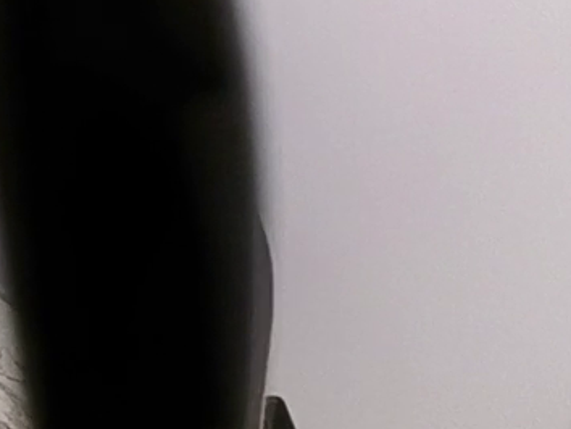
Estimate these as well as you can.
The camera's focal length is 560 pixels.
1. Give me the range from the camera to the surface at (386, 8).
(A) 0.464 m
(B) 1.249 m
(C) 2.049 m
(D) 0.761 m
A
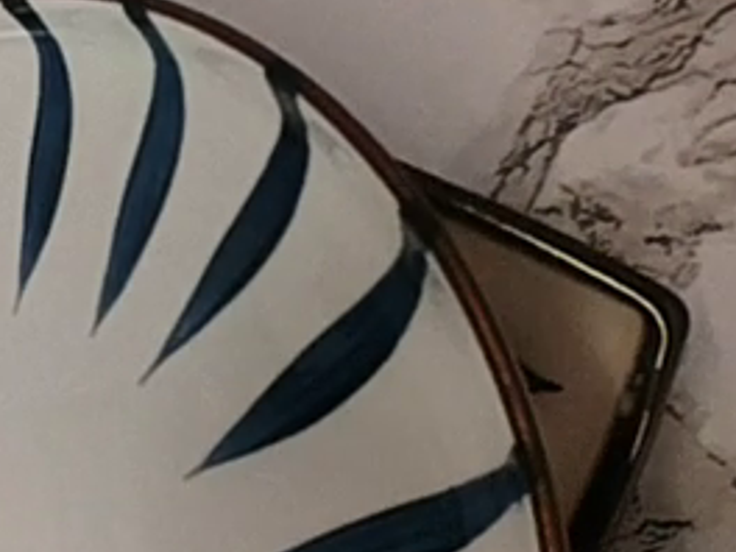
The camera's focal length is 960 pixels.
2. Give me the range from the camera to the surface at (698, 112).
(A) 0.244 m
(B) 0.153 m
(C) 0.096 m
B
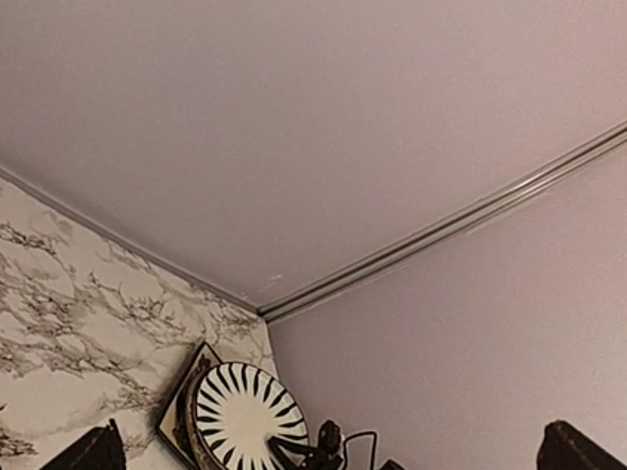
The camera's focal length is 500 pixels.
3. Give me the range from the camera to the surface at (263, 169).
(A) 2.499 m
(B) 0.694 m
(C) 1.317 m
B
